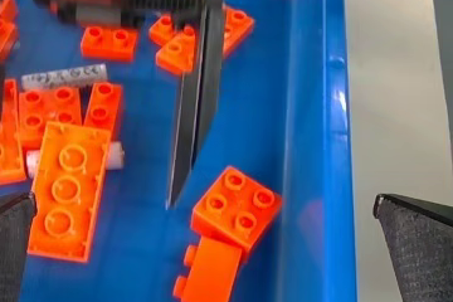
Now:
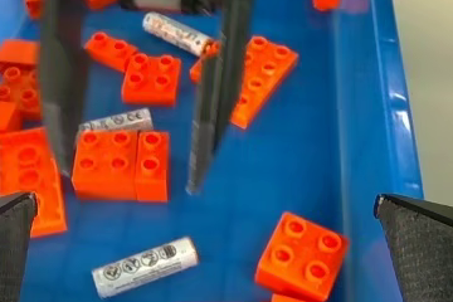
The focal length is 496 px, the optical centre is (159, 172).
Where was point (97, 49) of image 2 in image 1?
hidden
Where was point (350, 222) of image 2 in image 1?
[289, 182]
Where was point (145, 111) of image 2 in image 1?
[101, 66]
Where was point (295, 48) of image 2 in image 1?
[251, 14]
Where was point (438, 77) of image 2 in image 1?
[384, 52]
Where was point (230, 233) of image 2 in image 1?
hidden
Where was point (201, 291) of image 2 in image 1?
[141, 234]
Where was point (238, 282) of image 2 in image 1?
[176, 224]
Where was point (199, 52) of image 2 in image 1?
hidden
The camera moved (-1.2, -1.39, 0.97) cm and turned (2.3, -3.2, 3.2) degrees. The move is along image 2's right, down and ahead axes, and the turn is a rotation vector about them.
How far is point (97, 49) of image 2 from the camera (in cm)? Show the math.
Same point in image 1: hidden, so can't triangulate
Estimated depth ≈ 28.5 cm
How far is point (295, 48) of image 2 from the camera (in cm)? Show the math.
Same point in image 1: (251, 14)
Lens distortion: small
With the camera's turn undone = (251, 14) rotated by (-2.3, 3.2, -3.2) degrees = (270, 28)
Disparity in x = 270 - 295 = -25 px
Pixels from centre = 270 - 159 = 111 px
Depth = (focal length × move right - pixels from centre × move ahead) / disparity = (496 × (-1.2) - 111 × 0.97) / (-25) = (-595.2 - 107.67) / (-25) = -702.87 / (-25) = 28.1 cm
